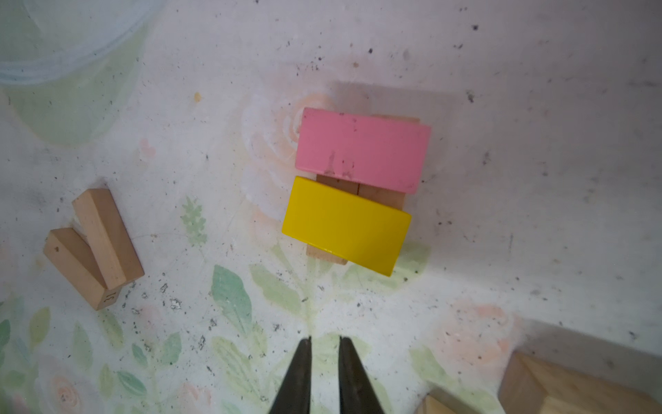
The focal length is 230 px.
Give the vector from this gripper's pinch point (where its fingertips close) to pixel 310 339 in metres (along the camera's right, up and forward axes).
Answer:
(-0.009, -0.027, 0.066)

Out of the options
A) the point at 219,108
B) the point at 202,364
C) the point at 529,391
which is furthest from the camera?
the point at 202,364

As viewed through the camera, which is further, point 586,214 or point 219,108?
point 219,108

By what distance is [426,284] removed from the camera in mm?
136

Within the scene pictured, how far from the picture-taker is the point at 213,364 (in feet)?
0.612

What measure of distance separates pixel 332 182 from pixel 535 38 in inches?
4.53

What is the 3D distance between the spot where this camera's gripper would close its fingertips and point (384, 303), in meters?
0.063

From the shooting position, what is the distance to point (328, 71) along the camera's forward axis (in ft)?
0.450

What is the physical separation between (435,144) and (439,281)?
0.072 meters

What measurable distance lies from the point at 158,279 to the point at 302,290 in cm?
12.8

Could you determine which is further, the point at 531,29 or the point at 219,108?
the point at 219,108

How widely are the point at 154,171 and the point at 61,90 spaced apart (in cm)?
11.6

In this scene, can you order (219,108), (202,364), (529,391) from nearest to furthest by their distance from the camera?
(529,391) < (219,108) < (202,364)

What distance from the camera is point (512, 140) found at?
11.7cm

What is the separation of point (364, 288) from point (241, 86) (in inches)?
5.79

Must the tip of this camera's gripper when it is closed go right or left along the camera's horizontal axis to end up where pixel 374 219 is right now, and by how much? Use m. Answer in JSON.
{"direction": "right", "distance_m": 0.025}

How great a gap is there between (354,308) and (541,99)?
14.3 centimetres

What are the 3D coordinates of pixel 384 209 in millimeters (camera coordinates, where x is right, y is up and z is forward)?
(28, 4, 108)

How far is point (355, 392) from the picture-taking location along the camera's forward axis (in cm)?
6.5

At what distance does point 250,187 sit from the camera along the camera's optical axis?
0.160m

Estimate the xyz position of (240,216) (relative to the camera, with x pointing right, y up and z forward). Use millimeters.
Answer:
(-60, 1, 165)

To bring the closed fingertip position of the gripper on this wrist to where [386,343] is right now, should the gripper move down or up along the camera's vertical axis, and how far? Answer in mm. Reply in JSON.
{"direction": "down", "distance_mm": 23}

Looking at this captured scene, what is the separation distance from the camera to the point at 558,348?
0.121 metres

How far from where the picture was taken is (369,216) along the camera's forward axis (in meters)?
0.111

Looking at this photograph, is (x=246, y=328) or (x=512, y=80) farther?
(x=246, y=328)

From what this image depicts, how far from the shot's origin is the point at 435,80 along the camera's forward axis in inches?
4.84

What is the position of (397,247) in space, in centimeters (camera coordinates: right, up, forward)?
(3.4, -1.3, 10.9)
